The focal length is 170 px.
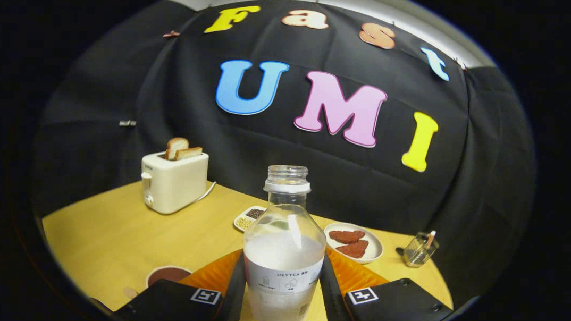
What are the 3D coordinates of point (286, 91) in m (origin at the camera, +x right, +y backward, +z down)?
(0.003, -0.671, -0.328)

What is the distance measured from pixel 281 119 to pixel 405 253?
712 millimetres

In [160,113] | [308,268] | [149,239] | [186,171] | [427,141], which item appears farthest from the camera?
[160,113]

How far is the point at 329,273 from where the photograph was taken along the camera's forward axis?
0.294 feet

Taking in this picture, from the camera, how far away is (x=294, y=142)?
27.41 inches

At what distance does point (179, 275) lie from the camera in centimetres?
13.4

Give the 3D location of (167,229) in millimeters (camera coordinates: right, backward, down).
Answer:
(-292, -322, 183)

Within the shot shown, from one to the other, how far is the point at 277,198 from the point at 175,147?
1.623ft

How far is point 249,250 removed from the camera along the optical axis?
100 millimetres

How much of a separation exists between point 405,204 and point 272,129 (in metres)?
0.721

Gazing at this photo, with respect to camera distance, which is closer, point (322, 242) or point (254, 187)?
point (322, 242)

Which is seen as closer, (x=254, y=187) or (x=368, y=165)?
(x=368, y=165)

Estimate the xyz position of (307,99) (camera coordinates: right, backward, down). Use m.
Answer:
(0.085, -0.663, -0.284)

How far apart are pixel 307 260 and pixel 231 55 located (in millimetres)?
934

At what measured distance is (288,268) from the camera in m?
0.087

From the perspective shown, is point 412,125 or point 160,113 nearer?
point 412,125

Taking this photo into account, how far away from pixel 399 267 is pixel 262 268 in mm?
478

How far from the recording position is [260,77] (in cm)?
67.6

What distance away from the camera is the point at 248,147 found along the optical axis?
2.403 ft

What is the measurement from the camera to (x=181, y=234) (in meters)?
0.321

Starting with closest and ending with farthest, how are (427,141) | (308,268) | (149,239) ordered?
(308,268), (149,239), (427,141)

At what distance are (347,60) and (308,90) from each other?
258mm

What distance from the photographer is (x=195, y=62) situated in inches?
27.77
